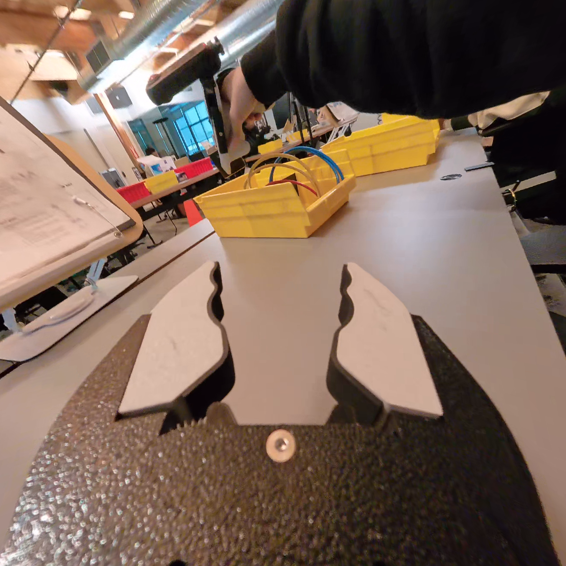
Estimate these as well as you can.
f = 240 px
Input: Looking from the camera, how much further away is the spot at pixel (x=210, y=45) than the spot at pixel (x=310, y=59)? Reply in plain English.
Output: 5.2 centimetres.
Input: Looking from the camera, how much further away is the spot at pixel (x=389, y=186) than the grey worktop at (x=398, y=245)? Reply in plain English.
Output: 21.7 centimetres.
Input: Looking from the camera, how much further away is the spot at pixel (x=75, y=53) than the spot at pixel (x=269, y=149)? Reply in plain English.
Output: 147.8 centimetres.
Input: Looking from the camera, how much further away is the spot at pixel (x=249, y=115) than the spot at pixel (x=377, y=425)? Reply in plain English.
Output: 35.9 centimetres.
